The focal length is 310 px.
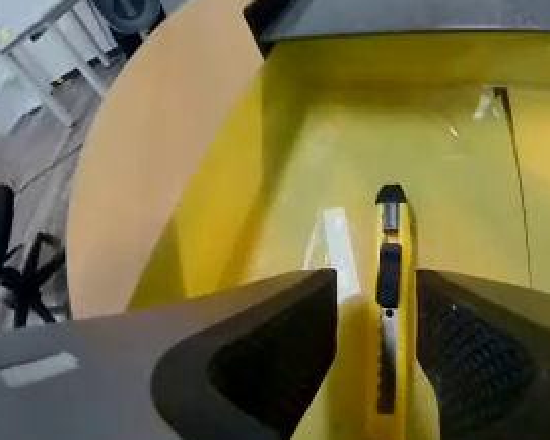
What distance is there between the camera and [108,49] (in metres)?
2.528

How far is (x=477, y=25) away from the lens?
9.5 cm

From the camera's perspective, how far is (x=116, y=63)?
2453mm

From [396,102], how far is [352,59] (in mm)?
38

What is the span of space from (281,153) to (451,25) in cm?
11.9

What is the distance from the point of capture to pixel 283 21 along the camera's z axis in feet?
0.506

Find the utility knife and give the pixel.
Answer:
(386, 252)

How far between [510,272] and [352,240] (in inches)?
2.96

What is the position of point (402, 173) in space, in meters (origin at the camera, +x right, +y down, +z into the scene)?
(0.064, -0.022, 0.148)

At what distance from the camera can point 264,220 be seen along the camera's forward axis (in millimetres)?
175

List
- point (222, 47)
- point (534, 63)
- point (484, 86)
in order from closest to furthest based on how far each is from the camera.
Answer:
point (534, 63)
point (484, 86)
point (222, 47)

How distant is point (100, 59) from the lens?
2.526 meters

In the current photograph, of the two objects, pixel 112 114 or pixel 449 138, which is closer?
pixel 449 138

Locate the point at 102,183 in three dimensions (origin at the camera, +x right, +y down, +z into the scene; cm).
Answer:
(-14.8, -2.3, 26.6)

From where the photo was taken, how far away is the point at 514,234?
11.2 cm

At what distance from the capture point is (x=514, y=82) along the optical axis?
0.122 m

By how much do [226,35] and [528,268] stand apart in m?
0.356

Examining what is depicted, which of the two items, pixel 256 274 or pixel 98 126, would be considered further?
pixel 98 126
